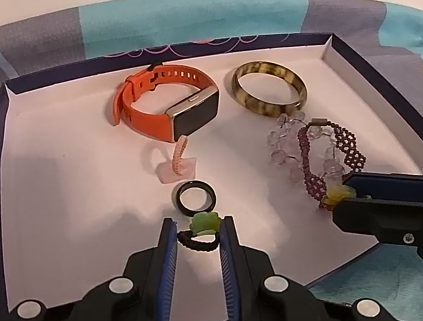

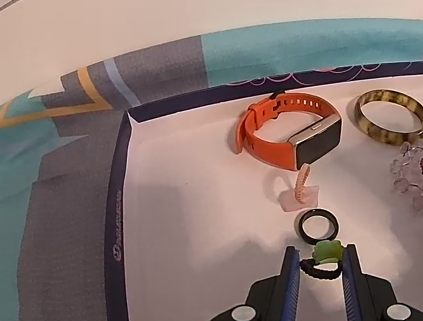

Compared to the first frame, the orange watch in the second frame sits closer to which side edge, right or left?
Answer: Right
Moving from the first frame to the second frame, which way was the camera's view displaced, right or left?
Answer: Left
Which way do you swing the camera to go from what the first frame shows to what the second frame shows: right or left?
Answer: Left
